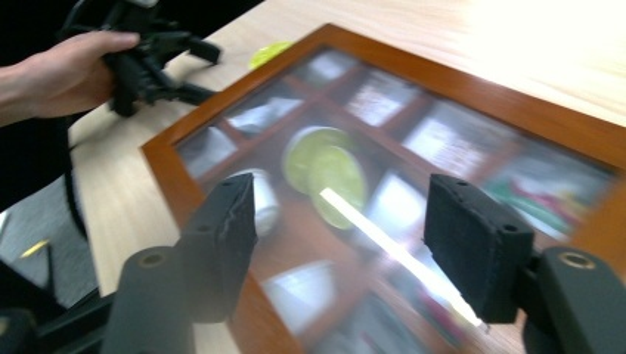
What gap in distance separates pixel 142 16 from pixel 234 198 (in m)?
0.342

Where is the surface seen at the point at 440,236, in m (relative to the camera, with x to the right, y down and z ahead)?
(0.038, 0.018, 0.095)

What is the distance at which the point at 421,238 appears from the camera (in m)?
0.157

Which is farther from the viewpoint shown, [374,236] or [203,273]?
[374,236]

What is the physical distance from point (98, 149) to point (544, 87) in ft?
1.532

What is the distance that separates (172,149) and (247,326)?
0.492 ft

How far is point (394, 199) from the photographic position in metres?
0.173

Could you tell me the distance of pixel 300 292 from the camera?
0.508 feet

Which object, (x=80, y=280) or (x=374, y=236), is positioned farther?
(x=80, y=280)

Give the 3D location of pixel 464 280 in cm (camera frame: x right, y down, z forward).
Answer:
(4.0, 2.7, 8.3)

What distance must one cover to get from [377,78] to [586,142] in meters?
0.134

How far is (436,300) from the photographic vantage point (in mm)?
138

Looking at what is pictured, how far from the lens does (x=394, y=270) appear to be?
0.496ft

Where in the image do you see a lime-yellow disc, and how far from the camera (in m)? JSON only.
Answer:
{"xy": [325, 173], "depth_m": 0.199}

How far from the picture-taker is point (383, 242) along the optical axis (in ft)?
0.531

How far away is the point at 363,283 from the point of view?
0.151 metres

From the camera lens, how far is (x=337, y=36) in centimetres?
28.1

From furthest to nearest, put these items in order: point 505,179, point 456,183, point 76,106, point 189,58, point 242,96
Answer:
point 189,58, point 76,106, point 242,96, point 505,179, point 456,183
